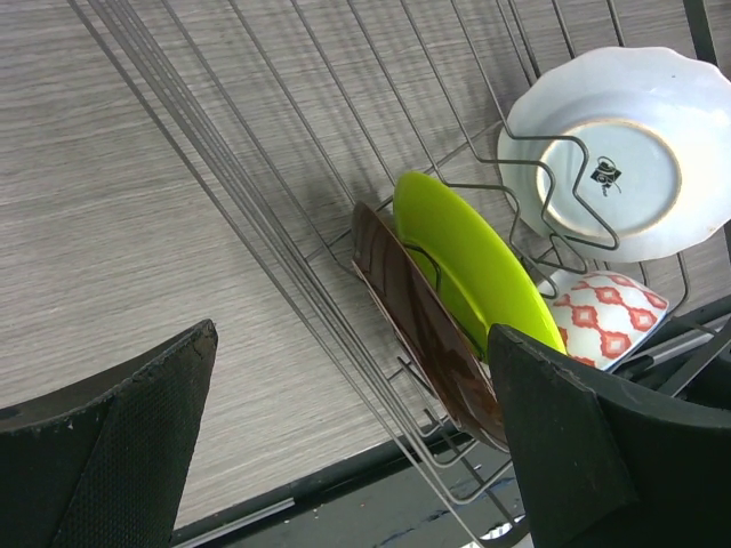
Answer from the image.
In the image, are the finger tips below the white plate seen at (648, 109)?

Yes

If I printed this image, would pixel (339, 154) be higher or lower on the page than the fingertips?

Higher

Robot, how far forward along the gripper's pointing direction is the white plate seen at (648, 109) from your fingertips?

About 14.3 cm

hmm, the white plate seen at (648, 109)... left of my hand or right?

Right

